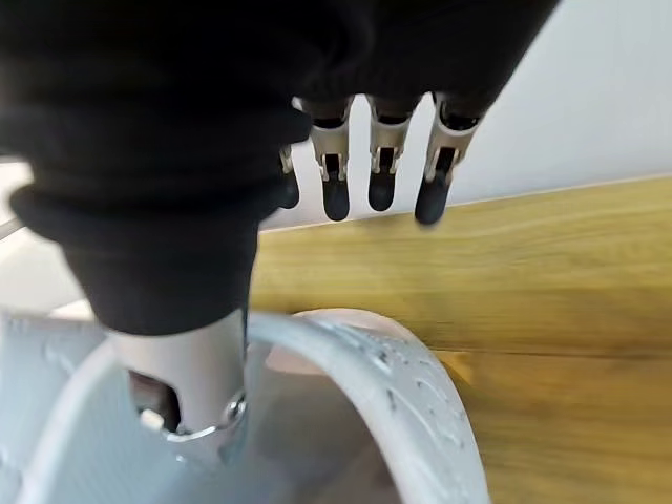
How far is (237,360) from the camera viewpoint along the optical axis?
0.067 meters

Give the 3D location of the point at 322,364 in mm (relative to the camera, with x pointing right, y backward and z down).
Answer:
(1, -85, 25)

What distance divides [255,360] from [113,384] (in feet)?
0.170

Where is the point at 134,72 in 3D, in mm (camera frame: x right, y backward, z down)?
(-21, -38, -22)

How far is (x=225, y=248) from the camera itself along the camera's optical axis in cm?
5.2

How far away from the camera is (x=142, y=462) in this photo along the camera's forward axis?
0.104 meters

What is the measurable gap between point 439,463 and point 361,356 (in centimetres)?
2.7

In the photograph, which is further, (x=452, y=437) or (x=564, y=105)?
(x=564, y=105)

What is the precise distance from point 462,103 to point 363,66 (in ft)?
0.126

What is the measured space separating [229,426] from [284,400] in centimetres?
6.9

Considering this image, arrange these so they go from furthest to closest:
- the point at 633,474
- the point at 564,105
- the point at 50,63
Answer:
the point at 564,105, the point at 633,474, the point at 50,63

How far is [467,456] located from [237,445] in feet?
0.189

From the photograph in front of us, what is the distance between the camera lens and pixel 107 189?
4.6 centimetres

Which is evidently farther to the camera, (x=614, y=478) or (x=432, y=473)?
(x=614, y=478)

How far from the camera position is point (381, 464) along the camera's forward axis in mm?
122

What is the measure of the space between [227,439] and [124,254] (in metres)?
0.048

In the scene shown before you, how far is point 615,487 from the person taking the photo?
0.092m

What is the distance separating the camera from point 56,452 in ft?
0.336

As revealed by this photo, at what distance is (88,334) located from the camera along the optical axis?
5.61 inches

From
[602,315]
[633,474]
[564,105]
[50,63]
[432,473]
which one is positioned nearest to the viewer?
[50,63]

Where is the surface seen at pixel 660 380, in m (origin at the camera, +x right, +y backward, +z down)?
(0.113, -0.109, 0.038)

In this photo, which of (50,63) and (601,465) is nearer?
(50,63)

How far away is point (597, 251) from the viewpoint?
10.7 centimetres
